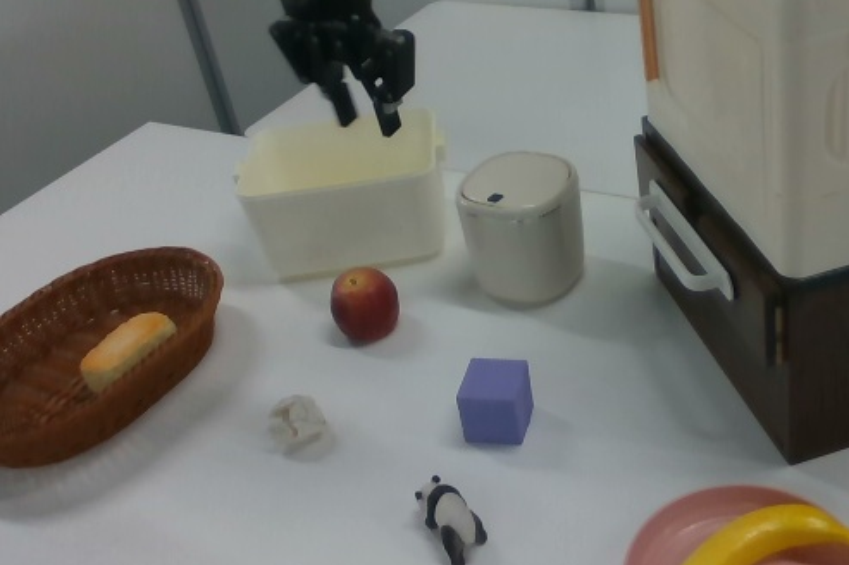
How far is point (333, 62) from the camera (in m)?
0.897
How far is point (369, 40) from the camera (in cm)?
85.5
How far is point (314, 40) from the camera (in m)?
0.873
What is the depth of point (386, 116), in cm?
91.3
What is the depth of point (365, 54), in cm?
86.9
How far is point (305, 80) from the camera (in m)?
0.924
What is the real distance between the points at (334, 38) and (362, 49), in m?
0.024
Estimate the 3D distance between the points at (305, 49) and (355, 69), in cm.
7.2
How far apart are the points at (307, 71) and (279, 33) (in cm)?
4.0
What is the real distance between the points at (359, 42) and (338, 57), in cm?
3.5
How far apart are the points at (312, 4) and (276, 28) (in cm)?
9.0
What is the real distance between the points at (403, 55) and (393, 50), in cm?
1.5
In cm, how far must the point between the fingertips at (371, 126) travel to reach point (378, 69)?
7.2
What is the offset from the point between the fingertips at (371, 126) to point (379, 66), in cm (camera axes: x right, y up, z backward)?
1.7, 4.5, 5.4
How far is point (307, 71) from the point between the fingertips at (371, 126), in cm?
7.3
